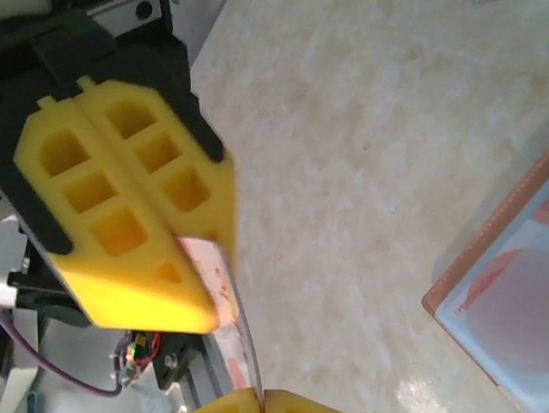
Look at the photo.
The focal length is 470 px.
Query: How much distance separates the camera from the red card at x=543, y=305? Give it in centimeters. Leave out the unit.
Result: 19.9
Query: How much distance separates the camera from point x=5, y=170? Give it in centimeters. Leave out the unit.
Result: 10.2
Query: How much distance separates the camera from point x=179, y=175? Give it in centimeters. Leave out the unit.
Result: 11.5
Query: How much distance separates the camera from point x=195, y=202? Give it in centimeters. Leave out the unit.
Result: 12.2
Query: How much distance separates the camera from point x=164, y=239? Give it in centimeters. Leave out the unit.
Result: 10.8
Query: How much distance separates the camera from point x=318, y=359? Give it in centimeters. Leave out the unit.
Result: 30.0
